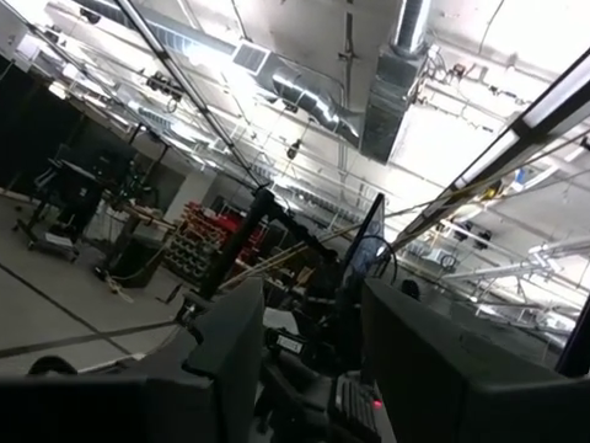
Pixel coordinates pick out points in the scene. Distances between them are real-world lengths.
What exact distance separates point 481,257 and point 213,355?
209.13 inches

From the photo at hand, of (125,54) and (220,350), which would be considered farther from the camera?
(125,54)

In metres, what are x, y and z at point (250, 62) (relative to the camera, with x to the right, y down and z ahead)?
(-0.421, -1.475, 3.682)

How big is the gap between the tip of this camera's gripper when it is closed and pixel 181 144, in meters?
5.192

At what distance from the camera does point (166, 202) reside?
16.099 ft

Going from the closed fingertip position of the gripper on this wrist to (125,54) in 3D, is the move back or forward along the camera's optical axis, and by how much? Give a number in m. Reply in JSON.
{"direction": "forward", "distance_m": 4.530}

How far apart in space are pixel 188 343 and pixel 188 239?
4.596m

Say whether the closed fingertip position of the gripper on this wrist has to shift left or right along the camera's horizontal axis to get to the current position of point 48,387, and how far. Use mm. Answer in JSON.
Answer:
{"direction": "left", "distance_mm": 27}

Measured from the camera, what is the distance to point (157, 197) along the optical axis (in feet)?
16.067

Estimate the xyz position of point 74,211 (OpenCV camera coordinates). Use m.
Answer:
(-2.464, -0.116, 4.318)

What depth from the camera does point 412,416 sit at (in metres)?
0.075

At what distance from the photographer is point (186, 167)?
503.2 cm

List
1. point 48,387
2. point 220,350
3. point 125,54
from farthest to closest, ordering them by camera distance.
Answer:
point 125,54 > point 220,350 > point 48,387

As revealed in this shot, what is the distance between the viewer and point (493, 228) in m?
4.782

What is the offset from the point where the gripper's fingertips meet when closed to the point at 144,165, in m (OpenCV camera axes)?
(-1.881, -0.714, 4.759)

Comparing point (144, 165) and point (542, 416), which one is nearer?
point (542, 416)

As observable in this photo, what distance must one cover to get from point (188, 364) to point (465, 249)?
526.1 cm

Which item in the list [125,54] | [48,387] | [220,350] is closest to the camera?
[48,387]

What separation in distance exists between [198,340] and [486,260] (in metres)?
5.323

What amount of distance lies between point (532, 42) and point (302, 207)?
122.71 inches

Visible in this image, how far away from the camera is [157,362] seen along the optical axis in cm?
6.0

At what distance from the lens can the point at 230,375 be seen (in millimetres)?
62

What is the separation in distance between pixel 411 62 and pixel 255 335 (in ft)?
9.354

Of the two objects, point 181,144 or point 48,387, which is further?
point 181,144

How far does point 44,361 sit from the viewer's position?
0.768 m

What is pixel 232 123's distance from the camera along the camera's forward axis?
5084mm

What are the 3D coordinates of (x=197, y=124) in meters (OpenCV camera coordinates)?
(-1.238, -1.216, 4.982)
